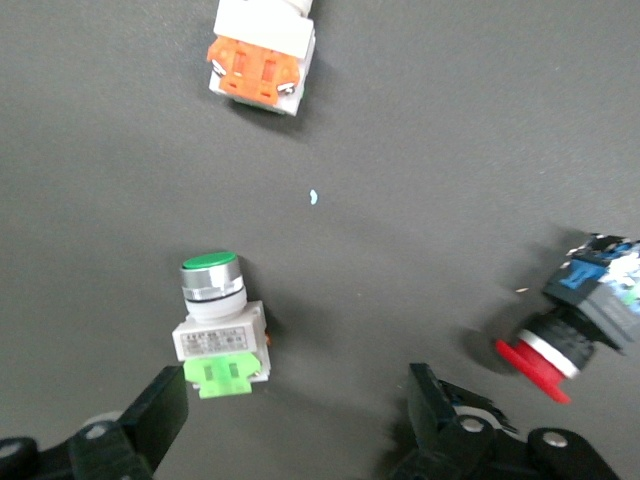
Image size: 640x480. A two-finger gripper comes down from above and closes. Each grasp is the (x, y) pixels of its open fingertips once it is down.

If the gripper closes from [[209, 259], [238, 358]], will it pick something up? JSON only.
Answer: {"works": false, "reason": "too_narrow"}

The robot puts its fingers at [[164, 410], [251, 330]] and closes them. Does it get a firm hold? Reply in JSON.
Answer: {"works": false, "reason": "finger_hits_object"}

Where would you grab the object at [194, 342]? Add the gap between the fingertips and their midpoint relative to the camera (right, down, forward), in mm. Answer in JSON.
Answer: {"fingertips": [[167, 322], [285, 306]], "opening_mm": 60, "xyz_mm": [-48, 35, 192]}

